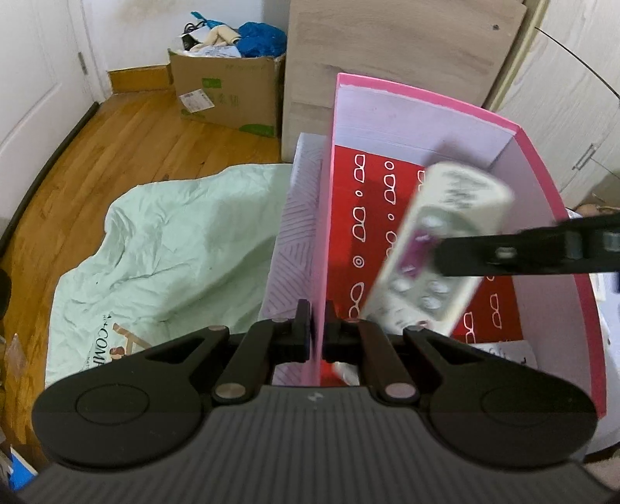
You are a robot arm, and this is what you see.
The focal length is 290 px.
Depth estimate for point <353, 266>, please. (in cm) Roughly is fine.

22 centimetres

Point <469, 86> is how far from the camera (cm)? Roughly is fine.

49 centimetres

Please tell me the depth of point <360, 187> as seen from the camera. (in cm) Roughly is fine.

26 centimetres

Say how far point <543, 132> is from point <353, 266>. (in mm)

667 millimetres

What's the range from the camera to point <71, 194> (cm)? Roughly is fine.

65 centimetres

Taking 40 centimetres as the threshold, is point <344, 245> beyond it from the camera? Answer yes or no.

no

